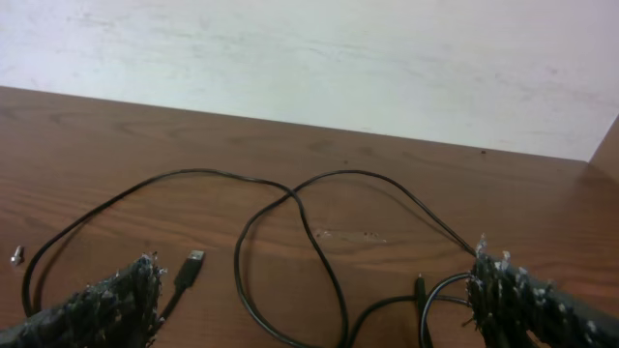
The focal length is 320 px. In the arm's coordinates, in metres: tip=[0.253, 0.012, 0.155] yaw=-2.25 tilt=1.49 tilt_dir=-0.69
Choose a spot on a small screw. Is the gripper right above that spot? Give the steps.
Small screw: pixel (15, 259)
Going straight down, the gripper lands: below the image
Gap right in the image ≈ -0.248 m
Gap up in the image ≈ 0.138 m
Image right, in the arm's axes = (cos(yaw), sin(yaw)) = (cos(-2.25), sin(-2.25)) = (-0.628, -0.778)
Image up, in the arm's axes = (-sin(yaw), cos(yaw)) = (0.778, -0.628)
Move = gap right × image right + gap up × image up = -0.248 × (-0.628, -0.778) + 0.138 × (0.778, -0.628) = (0.263, 0.106) m
Target = tip + move = (0.253, 0.012) + (0.263, 0.106) = (0.516, 0.118) m
Length of the move = √(0.263² + 0.106²) = 0.284 m
Lined up (within 0.02 m)? 0.284 ≥ 0.02, so no
